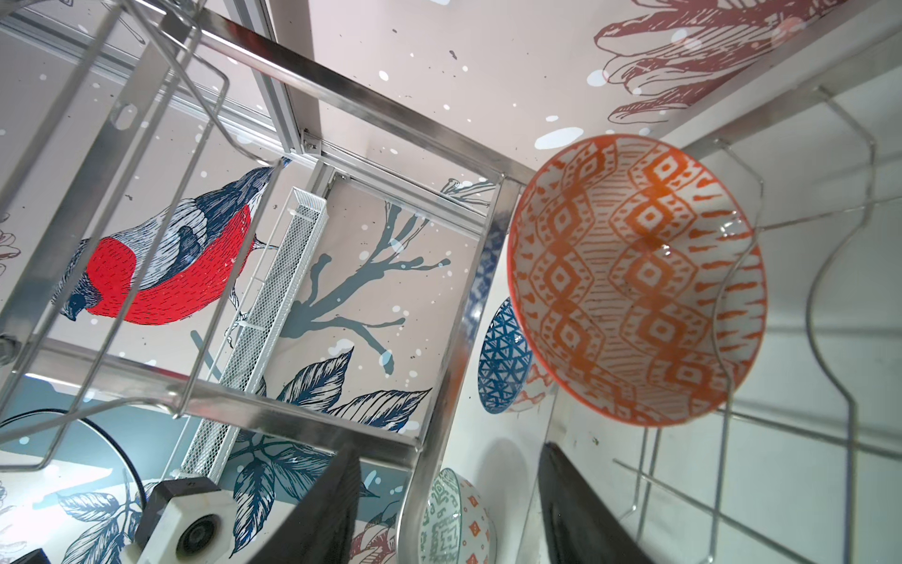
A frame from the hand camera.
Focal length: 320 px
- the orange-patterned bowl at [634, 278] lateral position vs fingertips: 4.1in right
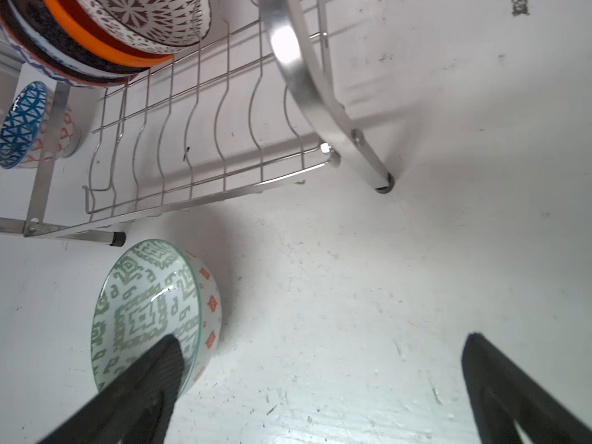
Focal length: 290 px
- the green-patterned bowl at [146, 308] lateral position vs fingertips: 6.2in left
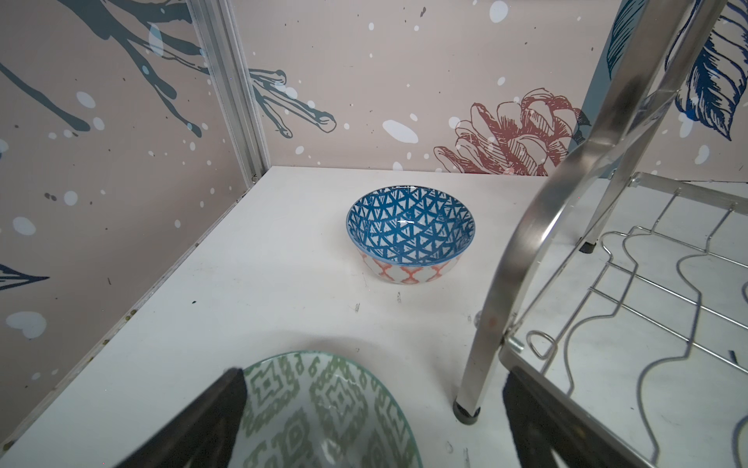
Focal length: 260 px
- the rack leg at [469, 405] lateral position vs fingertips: 2.3in right
